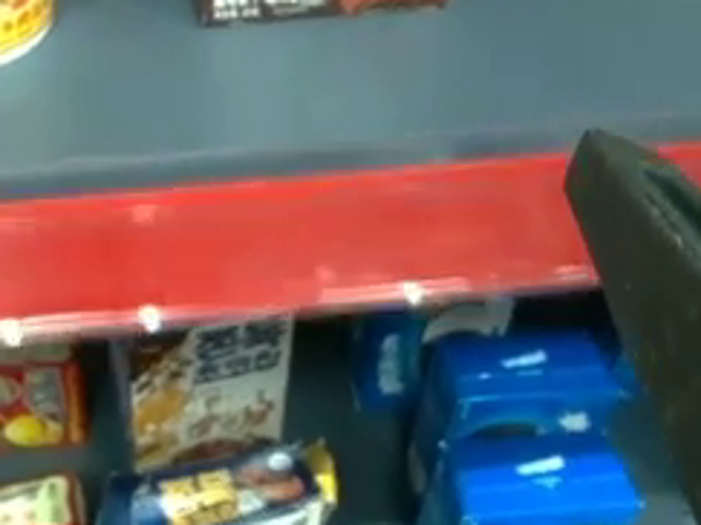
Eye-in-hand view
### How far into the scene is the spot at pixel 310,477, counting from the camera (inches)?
19.7 inches.

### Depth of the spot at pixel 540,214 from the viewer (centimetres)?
28.8 centimetres.

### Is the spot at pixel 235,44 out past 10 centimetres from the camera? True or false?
True.

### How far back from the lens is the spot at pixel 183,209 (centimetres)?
25.0 centimetres.

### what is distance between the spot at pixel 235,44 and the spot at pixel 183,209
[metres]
0.085 metres.

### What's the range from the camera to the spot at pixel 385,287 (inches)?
11.1 inches.

